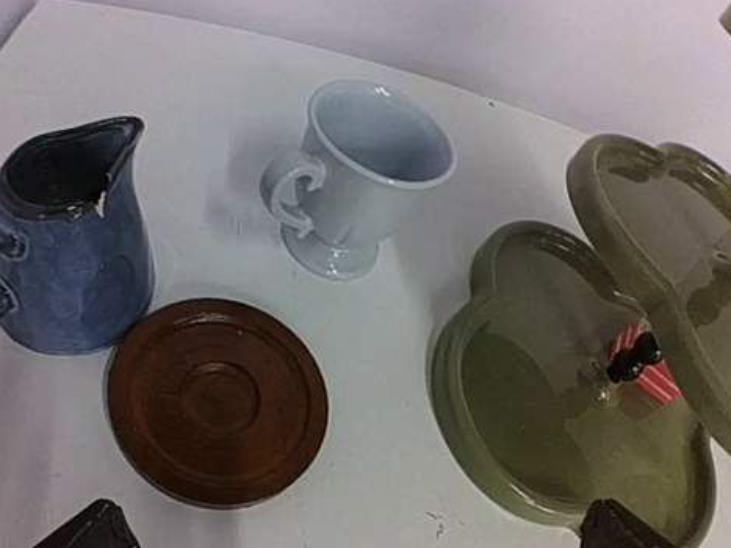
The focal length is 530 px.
From the wrist camera's view, which side of the dark blue mug located at column 61, row 249 faces away from the gripper: left or right? left
Which way, left or right, should you tell someone standing in front of the camera and facing it to turn so the brown saucer located at column 218, row 398 is straight ahead? right
Would the test x < width / 2 evaluate to true for the brown saucer located at column 218, row 398? yes
Measuring x from the photo's centre, increasing to the right, is the dark blue mug located at column 61, row 249's horizontal error negative or positive? negative
